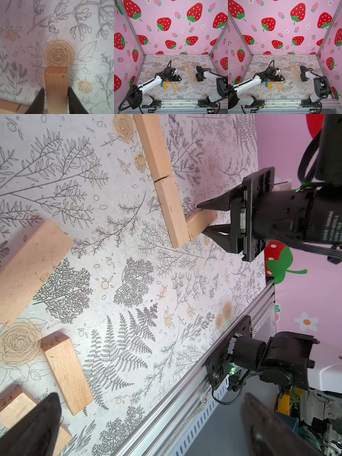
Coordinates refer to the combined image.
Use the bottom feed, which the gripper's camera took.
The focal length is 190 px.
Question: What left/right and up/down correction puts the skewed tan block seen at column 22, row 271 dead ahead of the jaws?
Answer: Left 4.3in, up 1.2in

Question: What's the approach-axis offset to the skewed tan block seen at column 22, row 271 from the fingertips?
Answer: 3.5in

